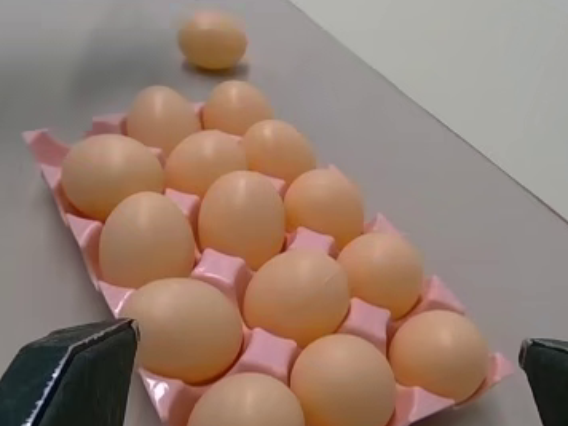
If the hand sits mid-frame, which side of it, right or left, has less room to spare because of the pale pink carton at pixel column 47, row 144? left
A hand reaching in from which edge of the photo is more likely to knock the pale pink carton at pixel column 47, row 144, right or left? left
